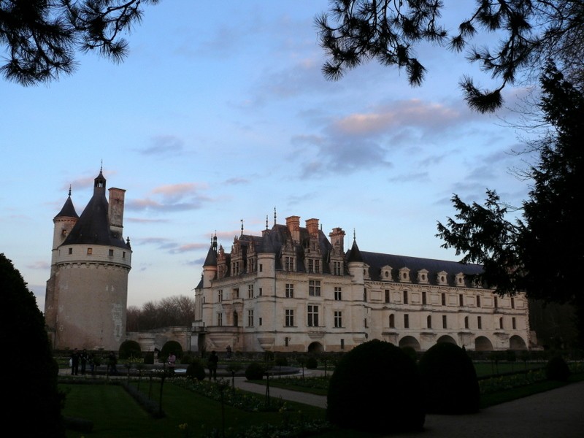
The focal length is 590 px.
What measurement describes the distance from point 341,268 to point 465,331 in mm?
18820

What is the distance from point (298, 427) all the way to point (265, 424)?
2.03ft

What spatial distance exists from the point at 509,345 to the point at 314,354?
115 feet

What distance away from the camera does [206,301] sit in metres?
58.6

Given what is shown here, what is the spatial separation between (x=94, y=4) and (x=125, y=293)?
41779 millimetres

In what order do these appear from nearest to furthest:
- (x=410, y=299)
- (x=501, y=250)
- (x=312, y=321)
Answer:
1. (x=501, y=250)
2. (x=312, y=321)
3. (x=410, y=299)

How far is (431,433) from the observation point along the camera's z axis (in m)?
11.0

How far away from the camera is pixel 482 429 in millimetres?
11375

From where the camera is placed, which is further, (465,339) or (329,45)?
(465,339)

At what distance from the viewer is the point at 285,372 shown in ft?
92.5

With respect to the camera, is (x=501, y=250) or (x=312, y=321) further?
(x=312, y=321)

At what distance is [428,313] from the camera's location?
63188 mm

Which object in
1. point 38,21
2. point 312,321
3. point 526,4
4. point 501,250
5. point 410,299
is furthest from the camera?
point 410,299

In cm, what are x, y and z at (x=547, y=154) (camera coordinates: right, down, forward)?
(518, -131, 1194)

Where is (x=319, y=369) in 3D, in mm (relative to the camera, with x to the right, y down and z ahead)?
(1542, 8491, 33188)

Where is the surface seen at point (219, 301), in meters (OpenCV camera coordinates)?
(-7.03, 8.02, 57.06)

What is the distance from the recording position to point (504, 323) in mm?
68375

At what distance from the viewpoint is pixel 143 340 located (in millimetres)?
48844

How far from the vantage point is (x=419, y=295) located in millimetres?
62938

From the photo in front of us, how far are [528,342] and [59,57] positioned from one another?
70824mm

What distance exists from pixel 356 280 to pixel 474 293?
62.0ft

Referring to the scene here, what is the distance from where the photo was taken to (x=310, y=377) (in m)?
24.3

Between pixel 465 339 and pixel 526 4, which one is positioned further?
pixel 465 339
